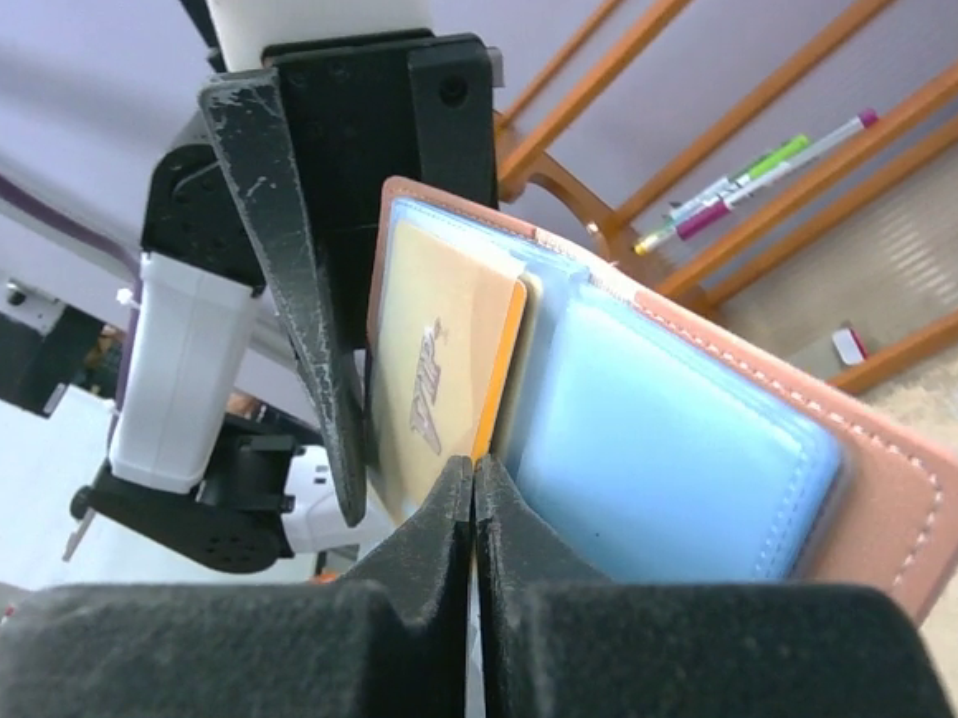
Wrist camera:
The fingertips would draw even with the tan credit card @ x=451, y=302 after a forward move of 2.4 centimeters.
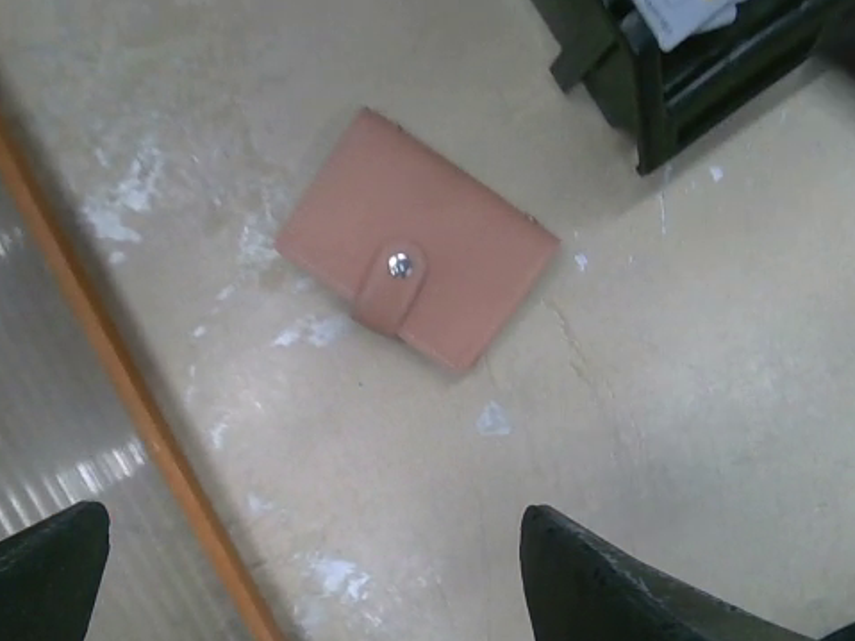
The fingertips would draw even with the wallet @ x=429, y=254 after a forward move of 17.2 centimeters.
